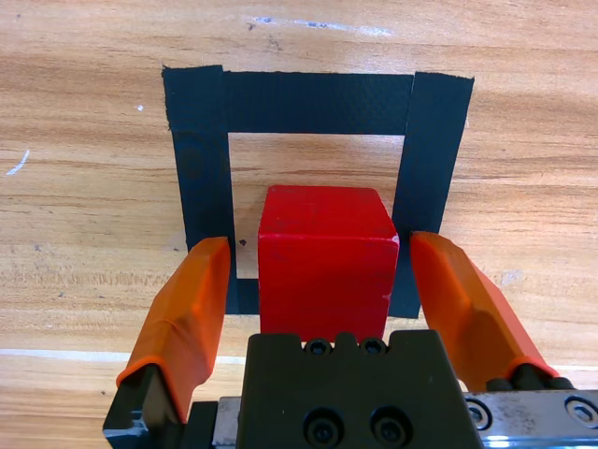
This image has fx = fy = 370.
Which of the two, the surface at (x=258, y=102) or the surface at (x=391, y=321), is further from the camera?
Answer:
surface at (x=391, y=321)
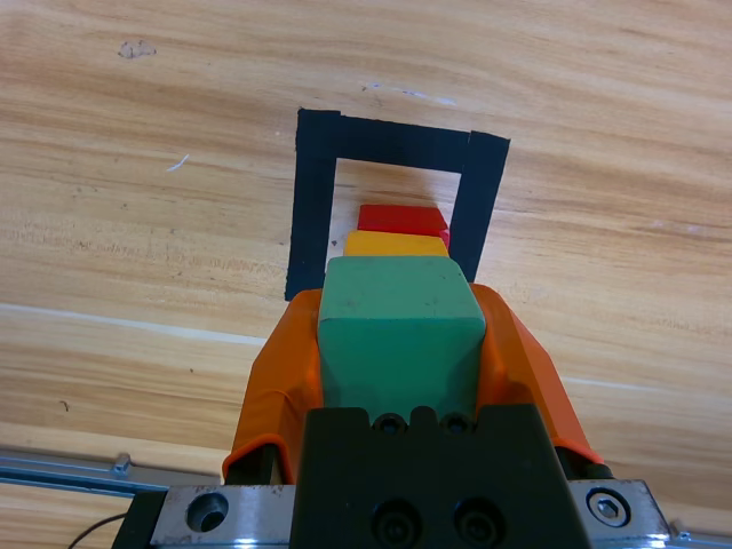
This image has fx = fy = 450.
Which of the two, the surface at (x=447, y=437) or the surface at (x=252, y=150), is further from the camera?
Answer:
surface at (x=252, y=150)
